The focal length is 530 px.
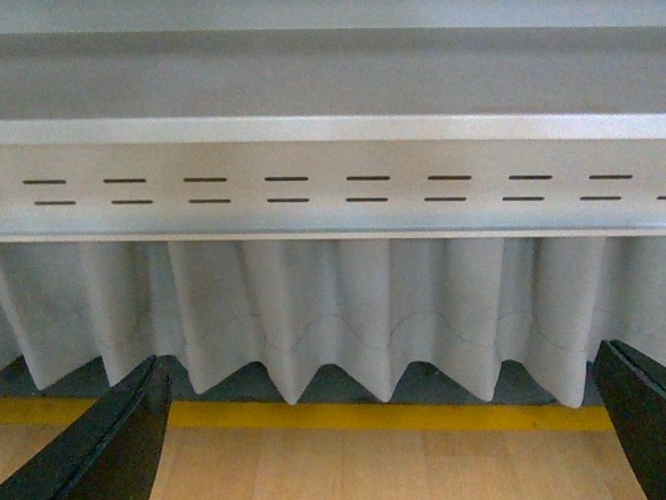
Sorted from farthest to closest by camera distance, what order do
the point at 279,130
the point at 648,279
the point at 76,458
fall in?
1. the point at 648,279
2. the point at 279,130
3. the point at 76,458

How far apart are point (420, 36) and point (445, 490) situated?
1.900 ft

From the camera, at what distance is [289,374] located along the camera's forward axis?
740mm

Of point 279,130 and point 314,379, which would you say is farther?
point 314,379

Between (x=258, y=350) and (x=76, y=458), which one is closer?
(x=76, y=458)

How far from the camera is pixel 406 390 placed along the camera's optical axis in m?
0.842

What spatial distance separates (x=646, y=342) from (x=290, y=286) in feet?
1.628

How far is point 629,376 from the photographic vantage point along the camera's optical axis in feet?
0.298

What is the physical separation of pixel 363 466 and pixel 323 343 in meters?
0.180

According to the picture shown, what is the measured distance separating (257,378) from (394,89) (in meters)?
0.544

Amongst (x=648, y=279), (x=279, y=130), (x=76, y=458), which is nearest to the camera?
(x=76, y=458)

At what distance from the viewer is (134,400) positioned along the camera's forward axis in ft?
0.278

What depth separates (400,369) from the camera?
0.762m

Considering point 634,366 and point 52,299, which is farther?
point 52,299

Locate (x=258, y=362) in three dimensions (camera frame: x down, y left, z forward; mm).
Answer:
(177, 118, 837)

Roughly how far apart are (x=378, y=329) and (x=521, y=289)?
0.213m

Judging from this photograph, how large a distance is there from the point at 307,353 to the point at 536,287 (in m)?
0.336

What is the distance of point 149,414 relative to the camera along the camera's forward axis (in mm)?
90

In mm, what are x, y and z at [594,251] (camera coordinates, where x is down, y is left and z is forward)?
(2, -331, 677)

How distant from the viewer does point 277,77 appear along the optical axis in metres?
0.476

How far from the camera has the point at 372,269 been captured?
707 millimetres

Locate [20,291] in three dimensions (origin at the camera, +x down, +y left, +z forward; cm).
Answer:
(5.9, 44.1, 73.0)

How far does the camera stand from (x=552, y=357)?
0.745m
